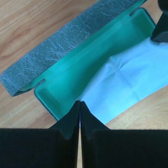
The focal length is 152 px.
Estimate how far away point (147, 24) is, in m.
0.179
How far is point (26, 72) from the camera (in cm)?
9.8
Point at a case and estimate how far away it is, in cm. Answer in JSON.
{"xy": [69, 45], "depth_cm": 10.0}
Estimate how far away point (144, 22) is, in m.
0.179
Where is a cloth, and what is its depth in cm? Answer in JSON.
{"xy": [135, 77], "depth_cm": 17.5}
